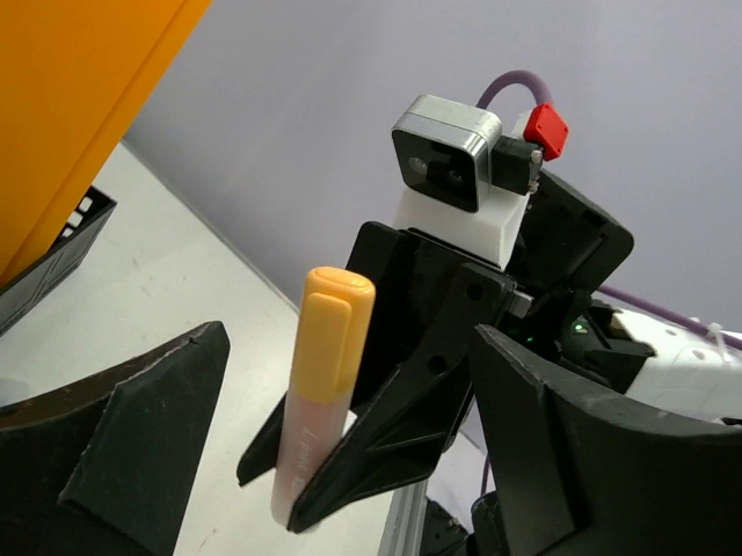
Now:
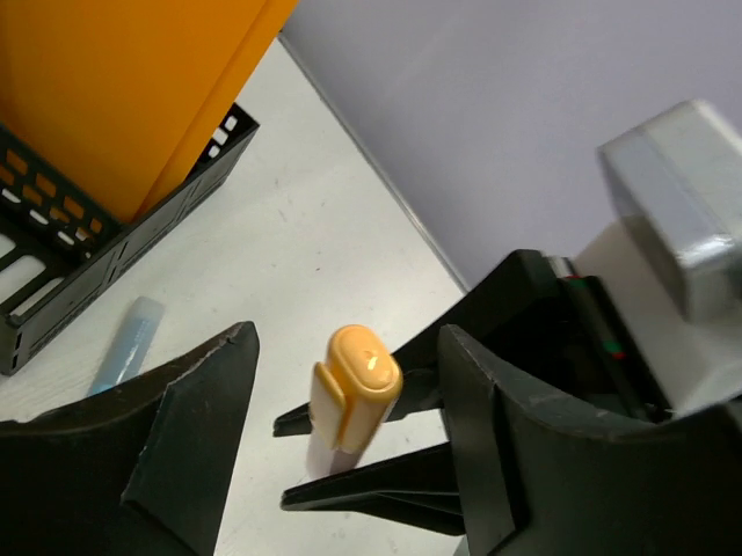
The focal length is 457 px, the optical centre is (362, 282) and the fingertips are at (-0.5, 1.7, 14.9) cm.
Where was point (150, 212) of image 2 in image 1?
[10, 283]
